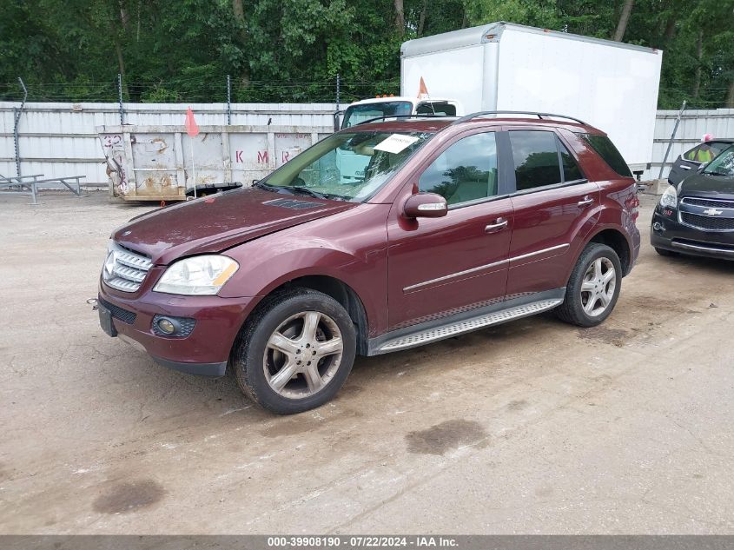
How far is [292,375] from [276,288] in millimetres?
542

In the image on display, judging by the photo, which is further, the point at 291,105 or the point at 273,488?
the point at 291,105

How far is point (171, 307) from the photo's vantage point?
3.58 metres

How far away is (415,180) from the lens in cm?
439

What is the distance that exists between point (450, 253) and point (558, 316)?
1.81 metres

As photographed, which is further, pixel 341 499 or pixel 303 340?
pixel 303 340

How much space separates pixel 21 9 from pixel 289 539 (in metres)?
30.9

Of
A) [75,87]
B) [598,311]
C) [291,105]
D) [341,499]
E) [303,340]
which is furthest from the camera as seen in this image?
[75,87]

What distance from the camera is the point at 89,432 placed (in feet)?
12.4

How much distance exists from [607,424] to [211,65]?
2262 cm

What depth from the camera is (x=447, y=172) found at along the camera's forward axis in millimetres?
4602

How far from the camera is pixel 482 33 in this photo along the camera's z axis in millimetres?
10734

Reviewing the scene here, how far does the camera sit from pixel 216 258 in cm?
366

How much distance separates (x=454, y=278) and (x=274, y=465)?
1.86m

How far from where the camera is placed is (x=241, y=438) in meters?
3.73

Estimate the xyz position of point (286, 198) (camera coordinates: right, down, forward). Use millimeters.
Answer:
(-571, -541, 4543)

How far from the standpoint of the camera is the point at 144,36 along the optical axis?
88.7 ft

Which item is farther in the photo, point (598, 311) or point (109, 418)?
point (598, 311)

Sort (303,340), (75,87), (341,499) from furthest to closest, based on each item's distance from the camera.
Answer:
1. (75,87)
2. (303,340)
3. (341,499)

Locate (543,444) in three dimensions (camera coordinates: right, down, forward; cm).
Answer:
(100, 96, 365)

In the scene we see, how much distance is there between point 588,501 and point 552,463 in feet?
1.19

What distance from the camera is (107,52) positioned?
27422 millimetres

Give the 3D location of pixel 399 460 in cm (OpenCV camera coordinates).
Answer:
(17, 100, 348)
